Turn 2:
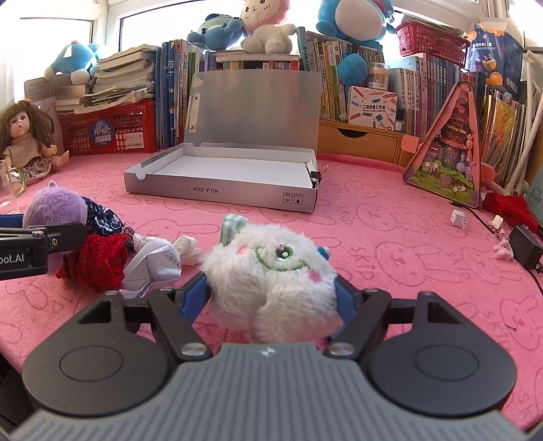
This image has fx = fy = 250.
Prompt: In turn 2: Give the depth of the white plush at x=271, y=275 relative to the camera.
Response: 11.8 centimeters

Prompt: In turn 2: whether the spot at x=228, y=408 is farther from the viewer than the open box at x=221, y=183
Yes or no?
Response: no

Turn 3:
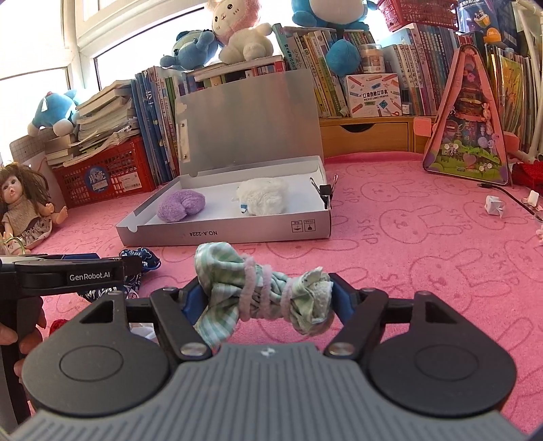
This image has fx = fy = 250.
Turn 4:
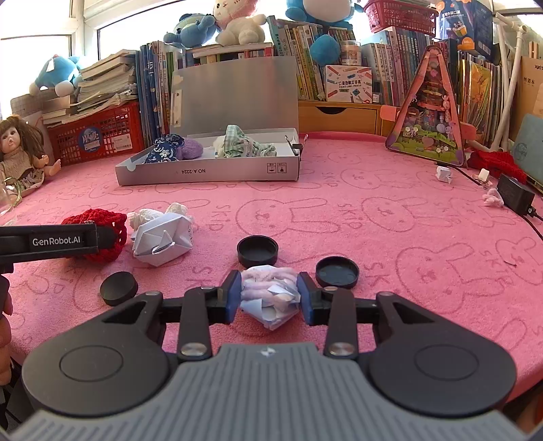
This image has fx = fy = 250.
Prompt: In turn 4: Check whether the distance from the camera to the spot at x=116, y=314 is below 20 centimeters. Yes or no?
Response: yes

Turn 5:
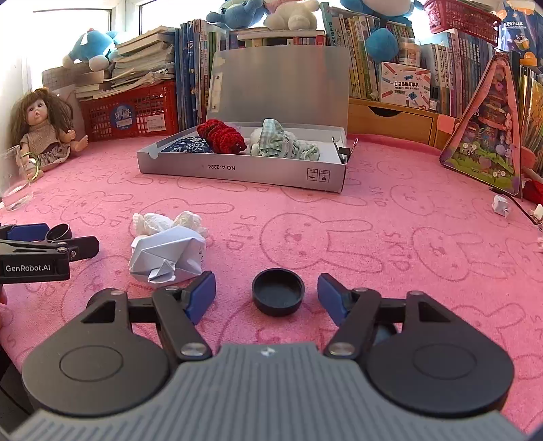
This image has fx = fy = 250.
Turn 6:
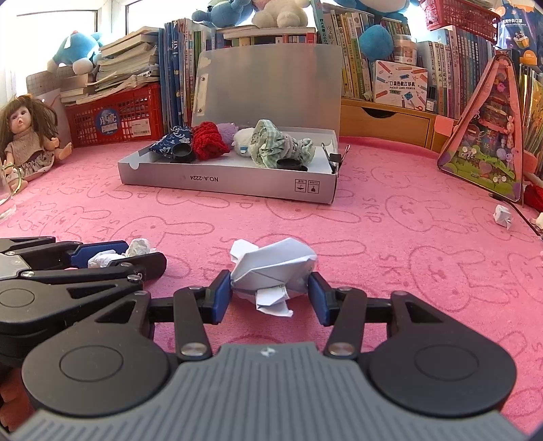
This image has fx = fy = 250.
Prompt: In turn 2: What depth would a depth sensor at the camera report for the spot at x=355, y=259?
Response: 25.1 centimeters

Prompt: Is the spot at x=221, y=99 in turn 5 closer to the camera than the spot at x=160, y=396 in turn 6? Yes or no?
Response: no

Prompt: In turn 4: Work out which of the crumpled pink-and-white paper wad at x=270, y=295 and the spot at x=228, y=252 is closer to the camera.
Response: the crumpled pink-and-white paper wad at x=270, y=295

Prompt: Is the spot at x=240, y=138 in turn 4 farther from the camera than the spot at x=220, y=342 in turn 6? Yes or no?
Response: yes

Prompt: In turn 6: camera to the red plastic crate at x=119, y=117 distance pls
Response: 54.4 centimeters

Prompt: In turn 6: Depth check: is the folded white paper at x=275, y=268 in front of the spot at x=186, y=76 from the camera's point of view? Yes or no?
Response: yes

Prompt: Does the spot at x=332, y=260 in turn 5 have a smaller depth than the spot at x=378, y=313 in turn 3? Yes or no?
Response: no

